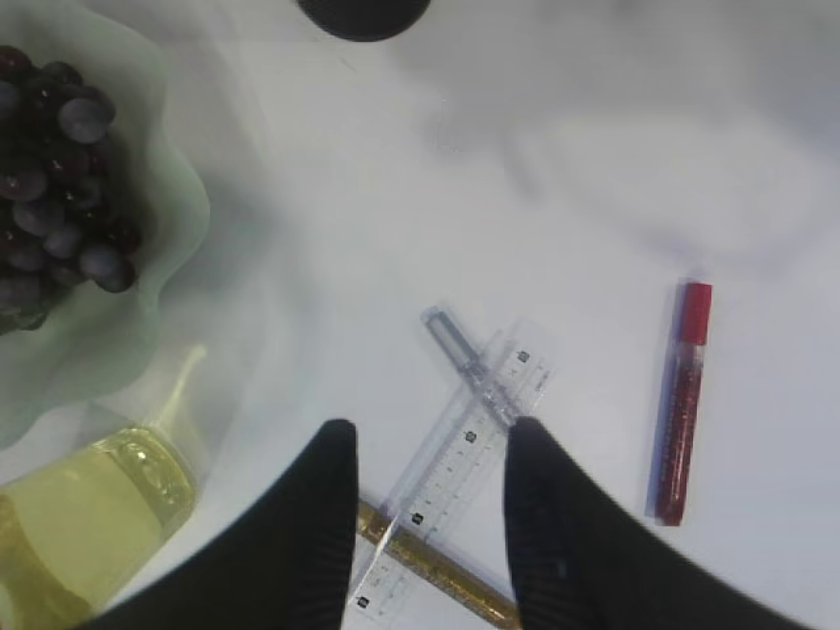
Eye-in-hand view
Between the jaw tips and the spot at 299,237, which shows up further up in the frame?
The spot at 299,237.
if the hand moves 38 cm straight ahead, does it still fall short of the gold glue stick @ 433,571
No.
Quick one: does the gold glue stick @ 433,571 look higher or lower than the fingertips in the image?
Lower.
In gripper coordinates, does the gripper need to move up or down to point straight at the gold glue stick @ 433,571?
Down.
